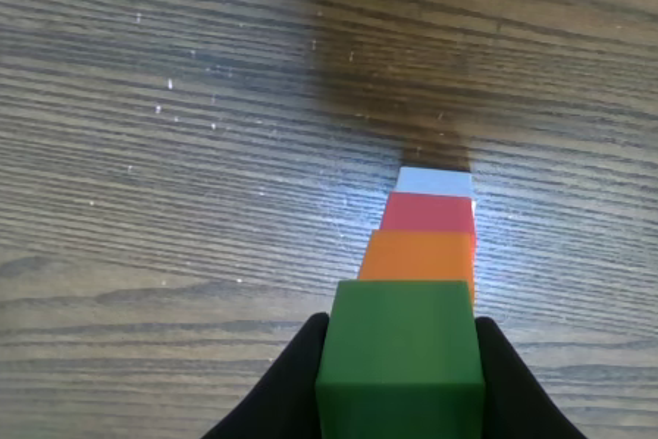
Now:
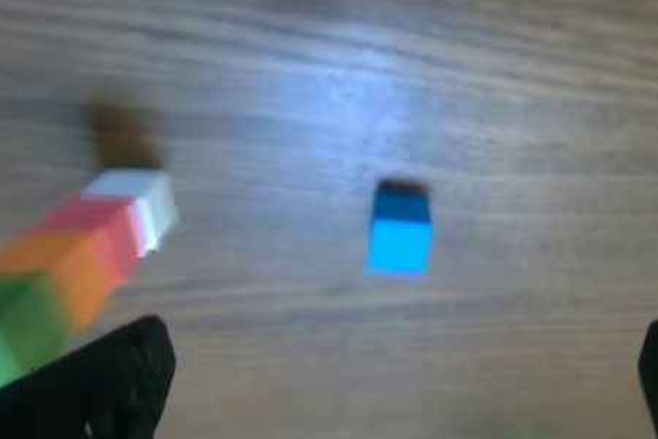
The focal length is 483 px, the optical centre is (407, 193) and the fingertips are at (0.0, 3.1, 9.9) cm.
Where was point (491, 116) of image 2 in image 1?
out of view
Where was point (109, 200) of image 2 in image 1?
[447, 200]
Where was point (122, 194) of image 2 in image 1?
[449, 195]
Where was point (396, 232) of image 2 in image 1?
out of view
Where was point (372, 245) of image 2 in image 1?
out of view
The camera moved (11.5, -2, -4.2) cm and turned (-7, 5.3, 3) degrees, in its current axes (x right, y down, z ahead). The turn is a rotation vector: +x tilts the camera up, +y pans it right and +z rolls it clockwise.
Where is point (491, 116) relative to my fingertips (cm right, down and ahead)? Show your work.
Match in image 1: out of view, so can't triangulate
Estimated depth ≈ 21.0 cm
Right of the camera = (x - centre x) * depth / focal length = (491 - 407) * 21.0 / 483 = 3.7 cm
Down from the camera = (y - centre y) * depth / focal length = (116 - 193) * 21.0 / 483 = -3.3 cm
Offset = (right, down, depth) - fingertips = (3.7, -3.3, 21.0) - (0.0, 3.1, 9.9) = (3.7, -6.4, 11.1) cm
Between the fingers? no
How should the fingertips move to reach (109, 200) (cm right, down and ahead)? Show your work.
Match in image 1: (447, 200)
Lens distortion: small
Without the rotation = (447, 200) rotated by (7, -5.3, -3) degrees = (401, 140)
Shift in x = 401 - 109 = 292 px
Pixels from centre = 401 - 407 = -6 px
Depth = (focal length * move right - pixels from centre * move ahead) / shift = (483 * 11.5 - (-6) * (-4.2)) / 292 = (5554.5 - 25.2) / 292 = 5529.3 / 292 = 18.9 cm
Right of the camera = (x - centre x) * depth / focal length = (109 - 407) * 18.9 / 483 = -11.7 cm
Down from the camera = (y - centre y) * depth / focal length = (200 - 193) * 18.9 / 483 = 0.3 cm
Offset = (right, down, depth) - fingertips = (-11.7, 0.3, 18.9) - (0.0, 3.1, 9.9) = (-11.7, -2.8, 9.0) cm
Between the fingers? no
